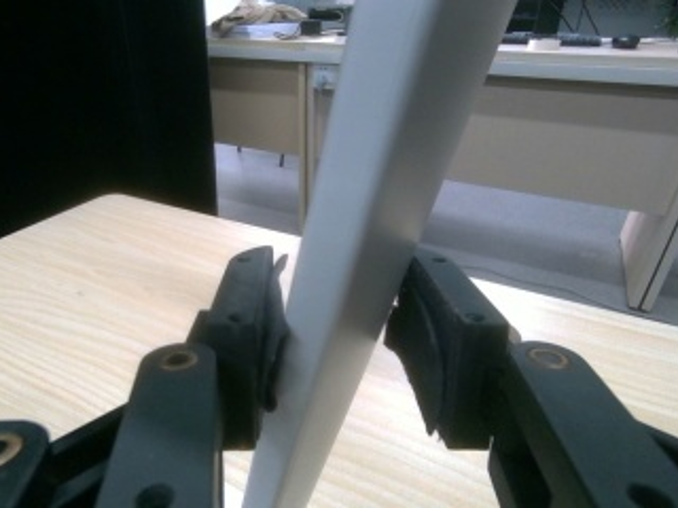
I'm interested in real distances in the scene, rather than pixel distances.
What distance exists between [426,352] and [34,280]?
48.6 centimetres

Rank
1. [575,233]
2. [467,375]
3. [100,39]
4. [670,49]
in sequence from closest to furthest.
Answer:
1. [467,375]
2. [100,39]
3. [670,49]
4. [575,233]

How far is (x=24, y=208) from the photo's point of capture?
0.99 m

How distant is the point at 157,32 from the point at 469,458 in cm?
122.0

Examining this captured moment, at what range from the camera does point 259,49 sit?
162.0 centimetres

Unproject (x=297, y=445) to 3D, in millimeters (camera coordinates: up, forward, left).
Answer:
(-36, 87, 8)

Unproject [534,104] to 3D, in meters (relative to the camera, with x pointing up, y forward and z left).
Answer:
(0.439, 1.405, -0.571)

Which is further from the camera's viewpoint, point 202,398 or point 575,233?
point 575,233

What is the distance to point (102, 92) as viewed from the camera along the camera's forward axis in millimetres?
1085

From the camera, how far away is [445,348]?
0.08m

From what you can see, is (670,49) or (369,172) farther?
(670,49)

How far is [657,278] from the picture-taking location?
1.51 metres

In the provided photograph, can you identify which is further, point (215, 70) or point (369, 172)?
point (215, 70)

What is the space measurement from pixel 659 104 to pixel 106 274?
4.690 feet

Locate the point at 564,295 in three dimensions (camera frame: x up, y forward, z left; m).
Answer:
(-0.140, 1.628, -0.757)

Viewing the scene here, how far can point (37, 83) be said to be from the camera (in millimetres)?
953

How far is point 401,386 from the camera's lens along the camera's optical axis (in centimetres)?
34.7

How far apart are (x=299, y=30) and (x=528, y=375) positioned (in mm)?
1885

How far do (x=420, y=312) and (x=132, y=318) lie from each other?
1.229ft

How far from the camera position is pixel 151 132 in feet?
3.96

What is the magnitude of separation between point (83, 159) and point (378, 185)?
4.013ft

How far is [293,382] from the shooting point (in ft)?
0.26

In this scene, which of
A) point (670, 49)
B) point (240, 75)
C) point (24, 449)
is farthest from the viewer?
point (240, 75)
